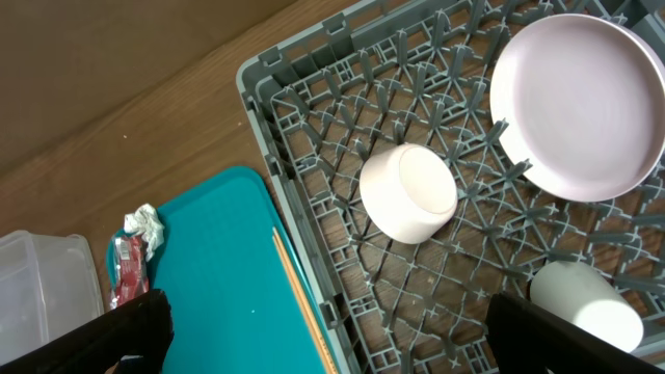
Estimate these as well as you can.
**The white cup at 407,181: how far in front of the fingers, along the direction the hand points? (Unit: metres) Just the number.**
0.257

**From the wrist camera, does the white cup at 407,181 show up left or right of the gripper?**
right

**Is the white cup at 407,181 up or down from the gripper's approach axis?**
down

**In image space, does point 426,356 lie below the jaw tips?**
yes

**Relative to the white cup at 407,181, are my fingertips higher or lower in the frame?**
lower

